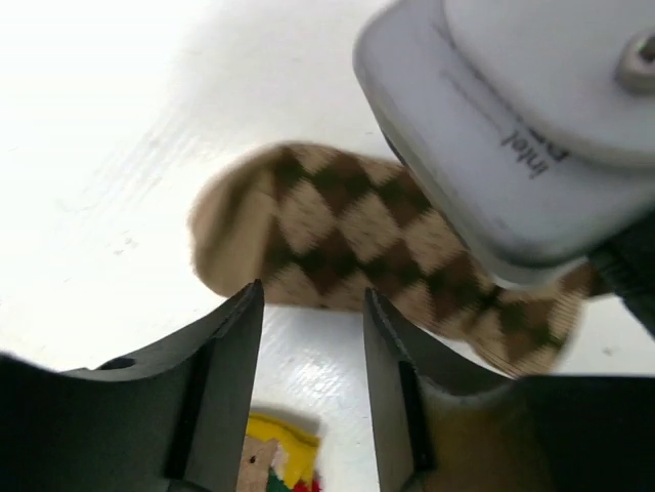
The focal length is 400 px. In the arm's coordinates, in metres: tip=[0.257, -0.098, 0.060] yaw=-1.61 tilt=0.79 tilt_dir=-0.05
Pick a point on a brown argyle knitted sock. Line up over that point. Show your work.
Brown argyle knitted sock: pixel (323, 222)
Going straight down, the gripper lands at: (313, 277)
Offset right in the picture ≈ 0.005 m
Offset up in the picture ≈ 0.025 m
Picture right, in the arm's axes = (cos(yaw), sin(yaw)) = (cos(-1.61), sin(-1.61)) = (-0.039, -0.999)
Picture up, in the arm's axes = (-sin(yaw), cos(yaw)) = (0.999, -0.039)
Move = offset right * picture right + offset up * picture up = 0.005 * (-0.039, -0.999) + 0.025 * (0.999, -0.039) = (0.025, -0.006) m
Goal = tip + move = (0.257, -0.098) + (0.025, -0.006) = (0.282, -0.104) m
Length of the move = sqrt(0.025^2 + (-0.006)^2) = 0.026 m
Lined up before moving (within 0.02 m)? 0.026 >= 0.02, so no
